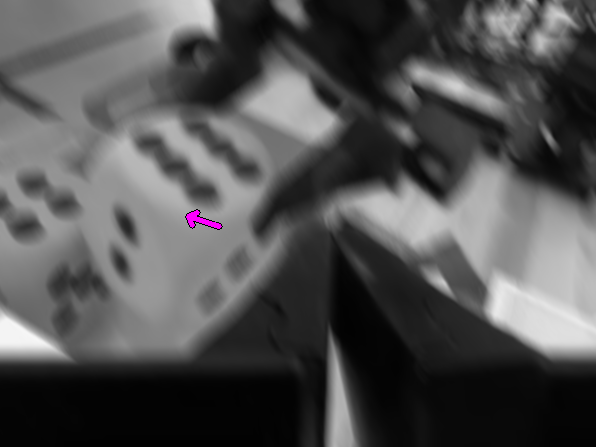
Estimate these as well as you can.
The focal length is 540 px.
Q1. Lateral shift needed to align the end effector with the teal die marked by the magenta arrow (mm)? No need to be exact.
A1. 52 mm to the left

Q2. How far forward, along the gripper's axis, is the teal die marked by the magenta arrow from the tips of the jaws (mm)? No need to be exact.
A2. roughly 109 mm

